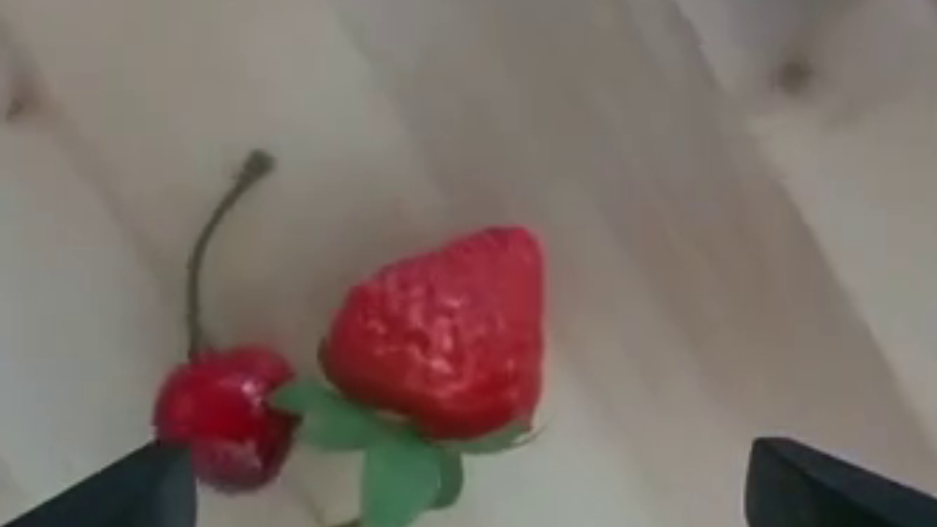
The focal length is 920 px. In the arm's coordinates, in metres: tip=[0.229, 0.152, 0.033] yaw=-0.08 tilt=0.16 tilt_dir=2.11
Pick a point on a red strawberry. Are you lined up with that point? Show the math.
Red strawberry: pixel (436, 340)
Going straight down, the gripper lands at: (497, 435)
Offset right in the picture ≈ -0.008 m
Offset up in the picture ≈ 0.013 m
Picture right, in the arm's axes = (cos(yaw), sin(yaw)) = (cos(-0.08), sin(-0.08)) = (0.997, -0.080)
Picture up, in the arm's axes = (-sin(yaw), cos(yaw)) = (0.080, 0.997)
Move = offset right × picture right + offset up × picture up = -0.008 × (0.997, -0.080) + 0.013 × (0.080, 0.997) = (-0.007, 0.014) m
New position = tip + move = (0.229, 0.152) + (-0.007, 0.014) = (0.222, 0.166) m
Length of the move = √((-0.007)² + 0.014²) = 0.016 m
Lined up (within 0.02 m)? 0.016 < 0.02, so yes
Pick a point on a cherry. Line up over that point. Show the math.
Cherry: pixel (220, 416)
Going straight down, the gripper lands at: (497, 435)
Offset right in the picture ≈ -0.040 m
Offset up in the picture ≈ -0.001 m
Picture right, in the arm's axes = (cos(yaw), sin(yaw)) = (cos(-0.08), sin(-0.08)) = (0.997, -0.080)
Picture up, in the arm's axes = (-sin(yaw), cos(yaw)) = (0.080, 0.997)
Move = offset right × picture right + offset up × picture up = -0.040 × (0.997, -0.080) + (-0.001) × (0.080, 0.997) = (-0.040, 0.002) m
New position = tip + move = (0.229, 0.152) + (-0.040, 0.002) = (0.189, 0.154) m
Length of the move = √((-0.040)² + 0.002²) = 0.040 m
Lined up before moving (within 0.02 m)? 0.040 ≥ 0.02, so no
